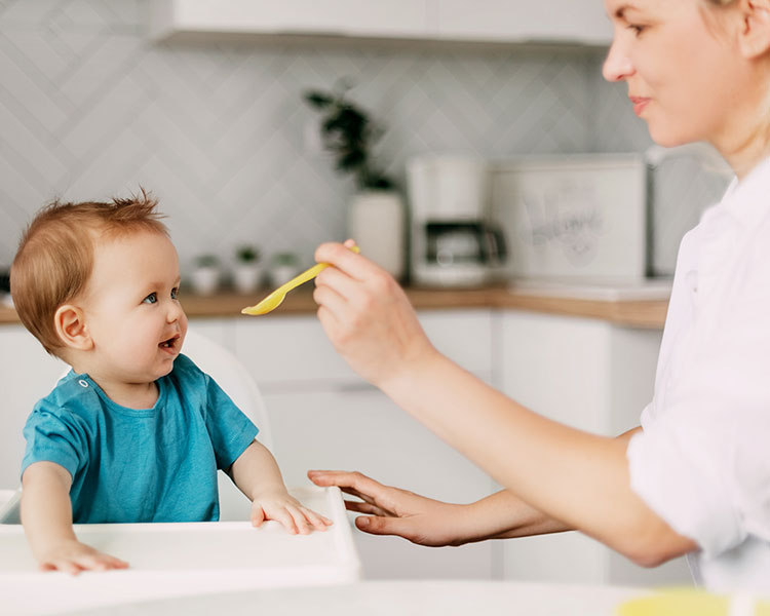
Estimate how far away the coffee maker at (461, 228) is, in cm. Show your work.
Opposite edges: (455, 153), (455, 288)
Actual size ≈ 39.5 cm
Apparent size = 288 − 153 = 135 px
Focal length ≈ 940 px
Depth = focal length × actual size / apparent size = 940 × 39.5 / 135 = 275.0 cm
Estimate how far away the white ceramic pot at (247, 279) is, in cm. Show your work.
Opposite edges: (232, 276), (262, 276)
Actual size ≈ 8.9 cm
Apparent size = 262 − 232 = 30 px
Depth = focal length × actual size / apparent size = 940 × 8.9 / 30 = 278.9 cm
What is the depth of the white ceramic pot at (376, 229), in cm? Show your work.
Opposite edges: (395, 190), (395, 278)
Actual size ≈ 26.1 cm
Apparent size = 278 − 190 = 88 px
Depth = focal length × actual size / apparent size = 940 × 26.1 / 88 = 278.8 cm
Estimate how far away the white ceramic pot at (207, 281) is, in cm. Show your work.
Opposite edges: (190, 280), (220, 280)
Actual size ≈ 8.5 cm
Apparent size = 220 − 190 = 30 px
Depth = focal length × actual size / apparent size = 940 × 8.5 / 30 = 266.3 cm
